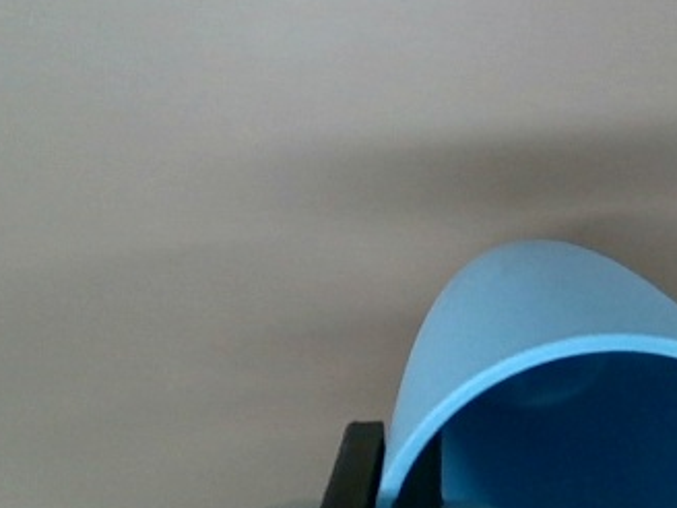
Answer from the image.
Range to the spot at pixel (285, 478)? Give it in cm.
Its depth is about 36.6 cm.

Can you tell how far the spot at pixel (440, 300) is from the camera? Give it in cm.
That's 21.9 cm.

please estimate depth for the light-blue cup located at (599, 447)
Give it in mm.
I'd estimate 230 mm.

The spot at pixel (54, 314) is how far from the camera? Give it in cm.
35.6 cm.

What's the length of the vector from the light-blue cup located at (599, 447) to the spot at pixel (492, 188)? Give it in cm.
Around 11.9 cm, point to point.

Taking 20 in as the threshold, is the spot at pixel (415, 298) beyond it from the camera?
nope

